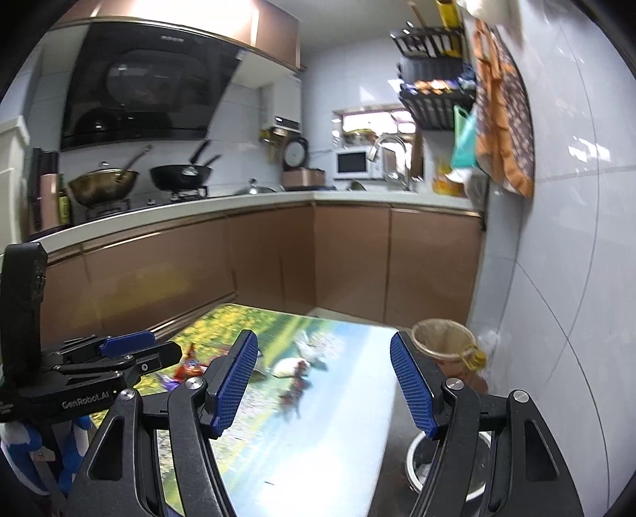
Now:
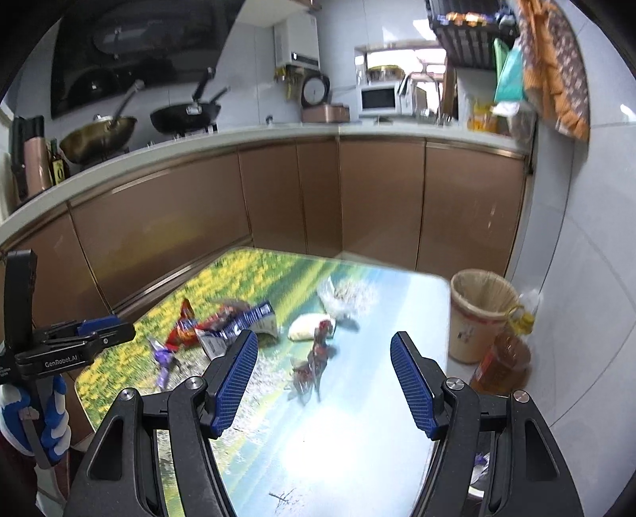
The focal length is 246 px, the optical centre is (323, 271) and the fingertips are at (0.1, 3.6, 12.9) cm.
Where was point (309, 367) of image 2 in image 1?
[290, 394]
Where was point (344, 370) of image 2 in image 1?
[317, 399]
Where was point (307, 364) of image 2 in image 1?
[289, 392]
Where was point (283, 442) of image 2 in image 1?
[274, 446]
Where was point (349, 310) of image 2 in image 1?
[320, 354]
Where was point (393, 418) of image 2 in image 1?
[366, 438]
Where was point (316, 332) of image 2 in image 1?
[295, 370]
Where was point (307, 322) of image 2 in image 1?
[288, 363]
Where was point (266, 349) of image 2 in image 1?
[257, 383]
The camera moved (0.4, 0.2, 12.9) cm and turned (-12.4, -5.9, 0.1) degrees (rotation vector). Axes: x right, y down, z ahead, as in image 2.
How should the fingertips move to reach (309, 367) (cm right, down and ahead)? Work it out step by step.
Match in image 1: (290, 394)
Lens distortion: too large to triangulate
Depth by eye ~ 31.3 cm
Right of the camera ~ -1.9 cm
Down from the camera ~ 12.9 cm
From the fingertips = (right, down, depth) - fingertips = (-1.9, 12.9, 31.3) - (0.1, 3.6, 12.9) = (-2.0, 9.3, 18.4) cm
If I closed now, would that point be between the fingertips? no
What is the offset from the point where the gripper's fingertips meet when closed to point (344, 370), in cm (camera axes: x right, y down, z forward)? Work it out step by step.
Match in image 1: (317, 399)
Lens distortion: too large to triangulate
Depth by eye ~ 31.8 cm
Right of the camera ~ 2.8 cm
Down from the camera ~ 13.7 cm
From the fingertips = (right, down, depth) - fingertips = (2.8, 13.7, 31.8) - (0.1, 3.6, 12.9) = (2.7, 10.1, 18.9) cm
If I closed now, would that point be between the fingertips? no
